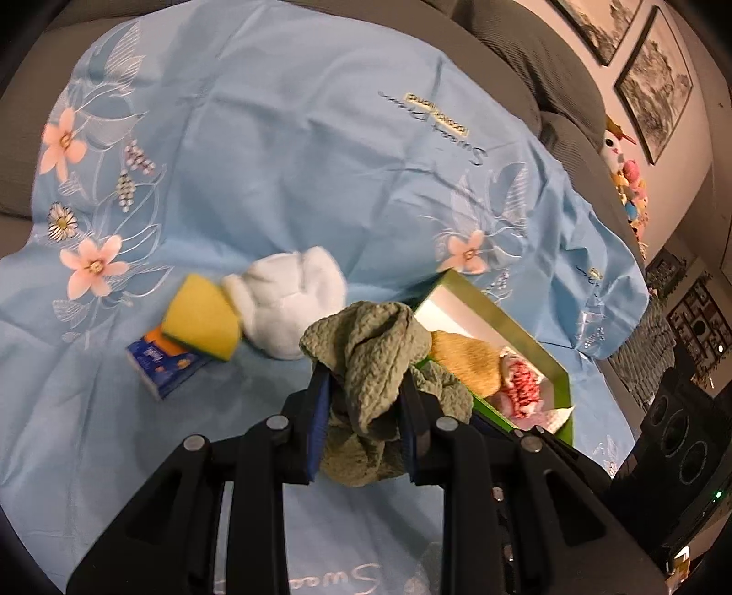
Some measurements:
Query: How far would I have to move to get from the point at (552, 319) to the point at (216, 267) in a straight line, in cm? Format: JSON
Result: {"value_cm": 73.1}
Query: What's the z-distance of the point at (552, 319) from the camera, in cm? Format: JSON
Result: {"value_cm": 60.6}
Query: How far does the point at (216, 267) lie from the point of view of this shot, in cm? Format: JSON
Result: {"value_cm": 30.9}
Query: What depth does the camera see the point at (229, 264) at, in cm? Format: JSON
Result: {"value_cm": 32.4}
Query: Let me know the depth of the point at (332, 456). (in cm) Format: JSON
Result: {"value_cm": 11.2}
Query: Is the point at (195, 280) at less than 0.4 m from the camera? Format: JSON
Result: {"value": true}
